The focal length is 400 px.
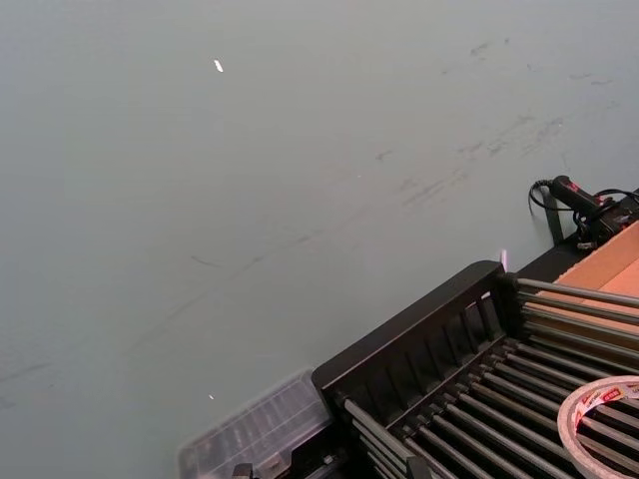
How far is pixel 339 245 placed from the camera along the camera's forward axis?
433mm

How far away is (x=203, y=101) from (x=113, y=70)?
0.075m

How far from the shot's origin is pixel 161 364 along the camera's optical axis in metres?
0.386

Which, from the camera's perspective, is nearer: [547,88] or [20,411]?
[20,411]

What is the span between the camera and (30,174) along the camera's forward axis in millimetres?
325

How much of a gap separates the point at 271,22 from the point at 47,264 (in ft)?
0.971

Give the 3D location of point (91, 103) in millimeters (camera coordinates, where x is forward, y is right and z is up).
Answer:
(331, -195, 115)

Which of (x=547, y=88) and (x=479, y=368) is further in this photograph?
(x=547, y=88)

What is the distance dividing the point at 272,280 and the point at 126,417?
7.64 inches

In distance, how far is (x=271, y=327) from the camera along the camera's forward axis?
419mm

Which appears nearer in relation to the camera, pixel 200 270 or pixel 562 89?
pixel 200 270

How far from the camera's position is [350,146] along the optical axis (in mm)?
421

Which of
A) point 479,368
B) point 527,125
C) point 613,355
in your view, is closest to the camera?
point 613,355

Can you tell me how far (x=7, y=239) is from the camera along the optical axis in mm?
328

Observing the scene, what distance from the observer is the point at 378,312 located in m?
0.466

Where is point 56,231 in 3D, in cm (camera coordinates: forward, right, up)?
(33.8, -23.0, 0.7)

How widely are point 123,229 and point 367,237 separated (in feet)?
0.810

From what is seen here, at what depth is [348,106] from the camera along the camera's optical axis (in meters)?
0.412

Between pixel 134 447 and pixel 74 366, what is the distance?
4.10 inches

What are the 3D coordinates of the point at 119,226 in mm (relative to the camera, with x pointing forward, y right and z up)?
(354, -183, 12)

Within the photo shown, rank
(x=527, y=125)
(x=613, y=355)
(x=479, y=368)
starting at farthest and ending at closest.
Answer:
(x=527, y=125)
(x=479, y=368)
(x=613, y=355)

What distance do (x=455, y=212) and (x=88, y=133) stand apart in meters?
0.399

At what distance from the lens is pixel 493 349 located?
0.411m
